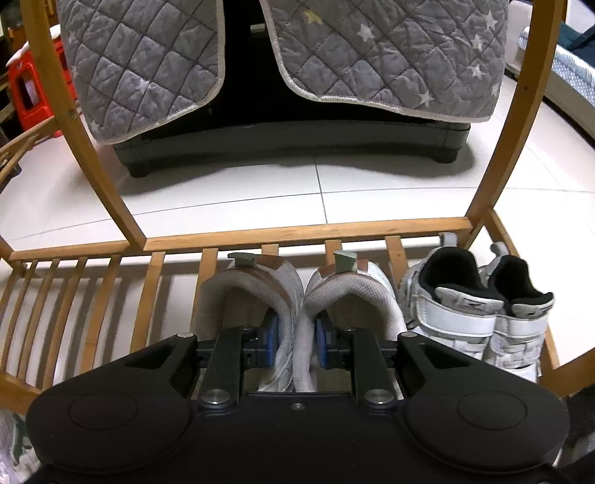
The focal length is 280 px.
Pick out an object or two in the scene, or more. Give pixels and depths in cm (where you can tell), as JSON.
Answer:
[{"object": "slatted wooden shoe rack", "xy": [237, 236], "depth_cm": 29.3}, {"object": "red stool", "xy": [29, 92]}, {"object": "grey quilted cover", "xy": [372, 56], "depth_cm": 29.0}]

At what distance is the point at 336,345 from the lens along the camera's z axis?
3.53 inches

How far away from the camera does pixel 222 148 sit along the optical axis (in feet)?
1.414

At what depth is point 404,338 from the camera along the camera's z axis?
3.32 inches

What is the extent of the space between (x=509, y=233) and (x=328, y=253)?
299 mm

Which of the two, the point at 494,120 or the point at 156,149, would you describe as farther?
the point at 494,120

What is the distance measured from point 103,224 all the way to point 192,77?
29.1 centimetres

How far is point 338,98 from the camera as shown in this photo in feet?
1.121

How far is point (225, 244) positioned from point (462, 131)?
1.314 ft

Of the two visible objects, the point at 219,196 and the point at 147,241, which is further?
the point at 219,196

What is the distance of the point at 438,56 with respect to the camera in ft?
0.854

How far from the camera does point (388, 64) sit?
0.290 meters

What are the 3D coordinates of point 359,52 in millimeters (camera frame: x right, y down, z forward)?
(78, -251, 291)

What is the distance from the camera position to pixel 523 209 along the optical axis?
36.7 cm

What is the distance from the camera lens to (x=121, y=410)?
0.044 meters

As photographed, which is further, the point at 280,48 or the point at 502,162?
the point at 280,48

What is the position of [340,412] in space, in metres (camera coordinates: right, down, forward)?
(0.009, 0.035, 0.051)

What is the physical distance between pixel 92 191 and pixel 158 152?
210 mm
